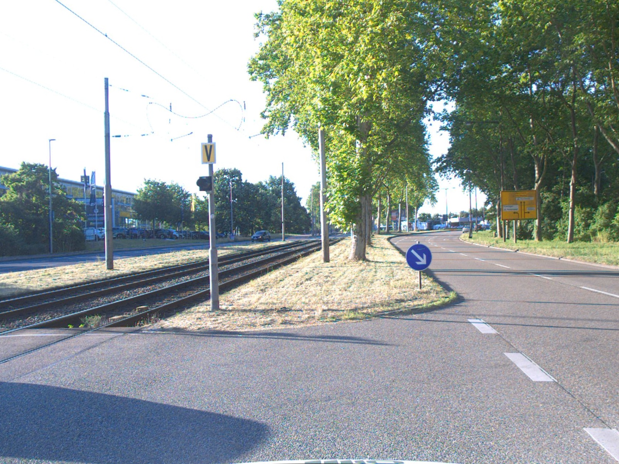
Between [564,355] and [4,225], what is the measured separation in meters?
58.2

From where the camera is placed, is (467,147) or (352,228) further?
(467,147)

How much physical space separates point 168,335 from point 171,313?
4004 mm

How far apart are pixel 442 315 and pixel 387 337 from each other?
7.92 ft

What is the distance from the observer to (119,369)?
23.3 feet

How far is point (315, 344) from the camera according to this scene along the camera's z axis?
8323mm

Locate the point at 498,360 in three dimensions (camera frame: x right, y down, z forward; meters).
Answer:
(2.18, 1.41, 7.16)

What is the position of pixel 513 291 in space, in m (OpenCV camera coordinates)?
(5.05, 1.40, 15.41)

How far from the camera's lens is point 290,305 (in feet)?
39.8

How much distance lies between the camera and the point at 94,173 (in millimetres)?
73597

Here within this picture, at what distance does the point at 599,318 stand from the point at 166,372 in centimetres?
716

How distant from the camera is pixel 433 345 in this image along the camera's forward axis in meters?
8.11

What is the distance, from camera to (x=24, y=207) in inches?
2298

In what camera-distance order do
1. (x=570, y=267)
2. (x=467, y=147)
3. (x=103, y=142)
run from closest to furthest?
(x=570, y=267)
(x=103, y=142)
(x=467, y=147)

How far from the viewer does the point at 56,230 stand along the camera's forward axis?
196 ft

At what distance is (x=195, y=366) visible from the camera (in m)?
7.21

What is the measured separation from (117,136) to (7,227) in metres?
31.0

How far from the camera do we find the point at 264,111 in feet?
151

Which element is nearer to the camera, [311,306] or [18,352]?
[18,352]

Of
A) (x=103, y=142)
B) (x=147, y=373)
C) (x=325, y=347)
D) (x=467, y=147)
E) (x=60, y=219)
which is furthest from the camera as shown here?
(x=467, y=147)

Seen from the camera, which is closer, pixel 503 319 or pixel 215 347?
pixel 215 347

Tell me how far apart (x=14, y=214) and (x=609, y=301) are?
5548 cm

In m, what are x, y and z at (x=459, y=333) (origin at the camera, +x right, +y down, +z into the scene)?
(2.19, 1.41, 9.07)
